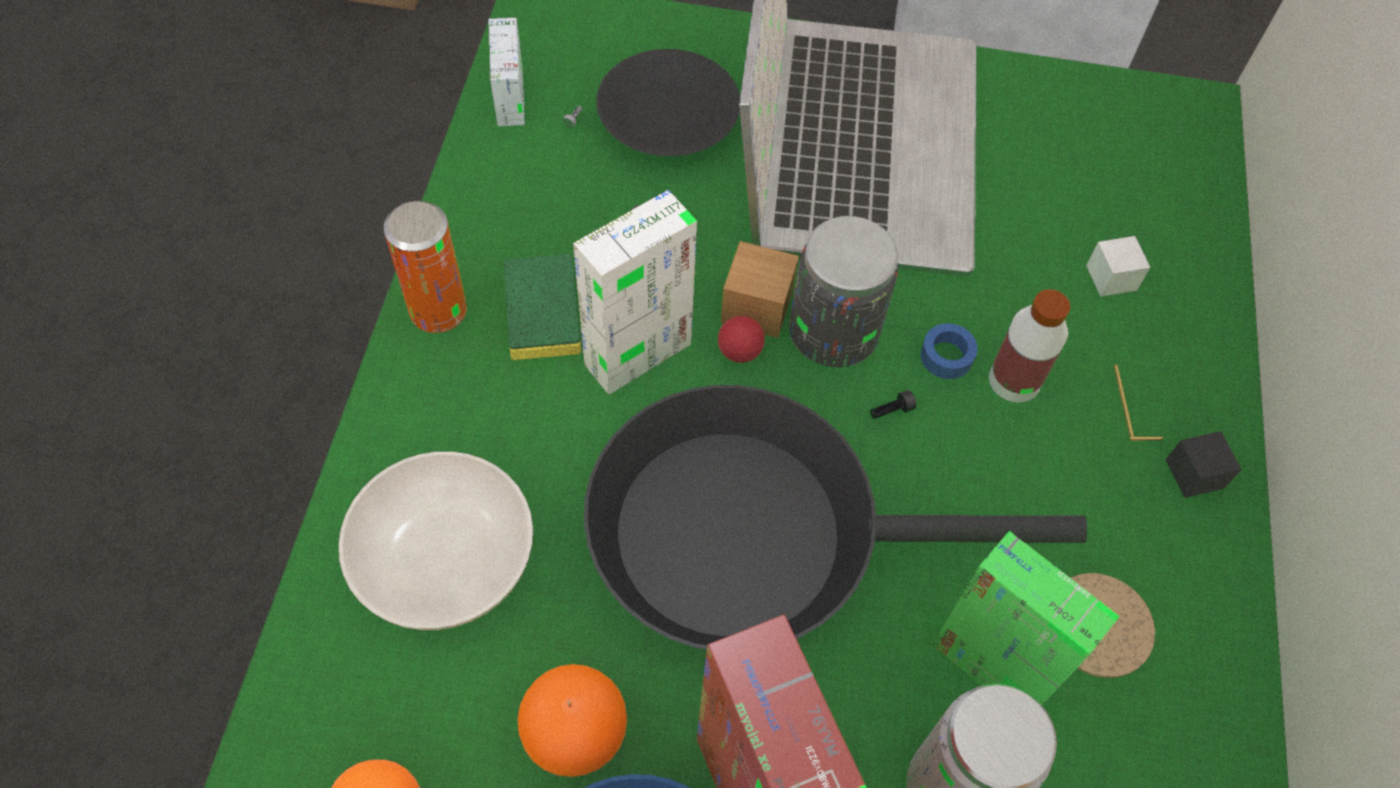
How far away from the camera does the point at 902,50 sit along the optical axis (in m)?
1.324

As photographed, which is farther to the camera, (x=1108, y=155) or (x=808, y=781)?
(x=1108, y=155)

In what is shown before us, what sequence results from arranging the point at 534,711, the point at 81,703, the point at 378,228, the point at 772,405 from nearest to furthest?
the point at 534,711 → the point at 772,405 → the point at 81,703 → the point at 378,228

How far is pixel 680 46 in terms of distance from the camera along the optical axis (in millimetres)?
1333

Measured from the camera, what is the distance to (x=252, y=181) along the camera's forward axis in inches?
87.44

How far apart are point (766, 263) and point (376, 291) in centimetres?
116.6

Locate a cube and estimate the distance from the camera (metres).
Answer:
(1117,266), 1.155 metres

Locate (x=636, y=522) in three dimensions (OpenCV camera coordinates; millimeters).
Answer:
(-54, 109, 1043)

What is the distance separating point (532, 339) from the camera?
1108mm

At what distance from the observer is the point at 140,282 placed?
210.2cm

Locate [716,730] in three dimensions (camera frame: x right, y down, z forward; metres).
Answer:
(0.011, 0.231, 0.841)

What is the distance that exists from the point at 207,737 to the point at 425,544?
2.968 feet

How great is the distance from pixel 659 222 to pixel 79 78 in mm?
1836

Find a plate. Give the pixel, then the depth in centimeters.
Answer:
[668, 102], 128.6 centimeters

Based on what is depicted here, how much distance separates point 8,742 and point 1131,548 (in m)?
1.526

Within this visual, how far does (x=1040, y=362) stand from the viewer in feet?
3.477

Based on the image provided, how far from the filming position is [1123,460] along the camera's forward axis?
1.093 m

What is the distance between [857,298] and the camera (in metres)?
1.038

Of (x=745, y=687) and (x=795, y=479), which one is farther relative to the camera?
(x=795, y=479)
